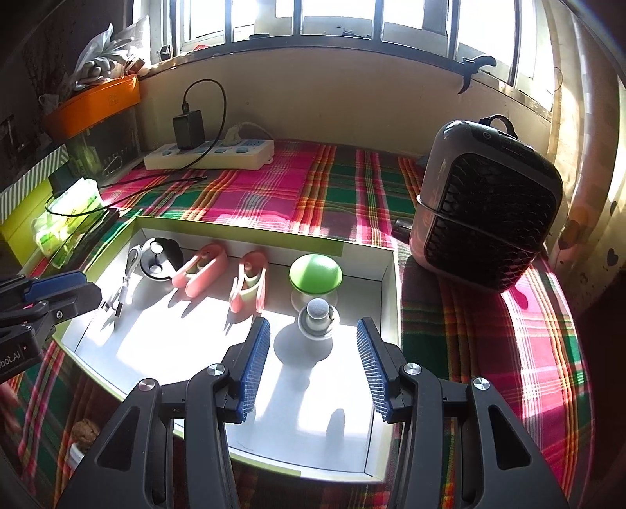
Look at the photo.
How far should the jaws open to grab the green-capped knob?
A: 3.3 cm B: 1.7 cm
A
How much distance separates the camera from the green-capped knob?
A: 27.0 cm B: 15.2 cm
B
